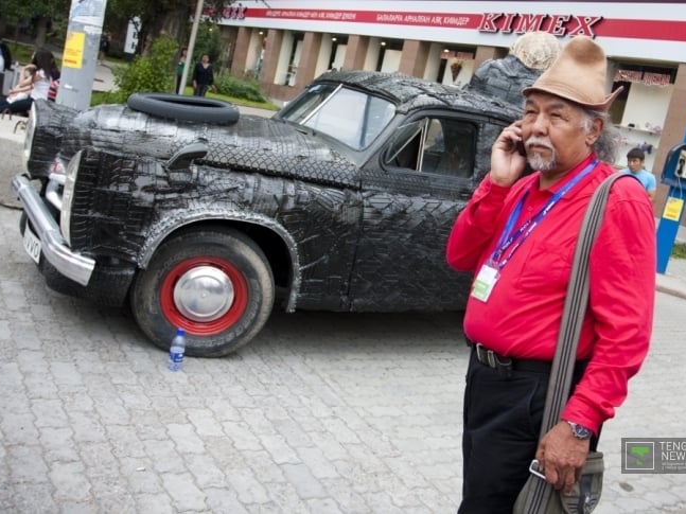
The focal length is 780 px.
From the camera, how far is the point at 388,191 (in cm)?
558

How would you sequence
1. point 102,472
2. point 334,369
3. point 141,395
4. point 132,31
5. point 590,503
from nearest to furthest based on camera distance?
point 590,503 < point 102,472 < point 141,395 < point 334,369 < point 132,31

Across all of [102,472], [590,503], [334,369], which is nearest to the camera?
[590,503]

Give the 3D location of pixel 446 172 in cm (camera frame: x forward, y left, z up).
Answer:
(594, -79, 64)

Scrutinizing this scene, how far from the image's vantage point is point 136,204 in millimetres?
4762

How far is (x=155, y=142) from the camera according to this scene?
5.08m

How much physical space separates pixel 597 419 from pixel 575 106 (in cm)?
99

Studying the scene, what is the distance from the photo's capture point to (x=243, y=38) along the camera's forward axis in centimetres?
4279

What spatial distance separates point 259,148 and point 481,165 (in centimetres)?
182

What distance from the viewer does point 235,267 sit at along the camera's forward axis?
16.8ft

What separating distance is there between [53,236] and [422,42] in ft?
84.4

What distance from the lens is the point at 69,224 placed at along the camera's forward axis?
471cm

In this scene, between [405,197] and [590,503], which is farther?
[405,197]

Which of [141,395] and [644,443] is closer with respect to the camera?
[644,443]

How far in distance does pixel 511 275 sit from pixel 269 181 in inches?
111

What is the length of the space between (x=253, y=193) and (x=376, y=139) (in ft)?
3.68

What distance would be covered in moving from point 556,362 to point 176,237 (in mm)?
3115

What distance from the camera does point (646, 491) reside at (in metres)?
4.71

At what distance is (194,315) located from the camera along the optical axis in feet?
16.9

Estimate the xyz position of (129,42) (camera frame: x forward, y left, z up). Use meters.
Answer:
(47.74, 13.05, 13.11)

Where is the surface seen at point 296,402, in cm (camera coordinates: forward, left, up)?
(484, 29, -90)

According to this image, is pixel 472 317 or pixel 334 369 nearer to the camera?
pixel 472 317

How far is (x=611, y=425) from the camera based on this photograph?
565cm
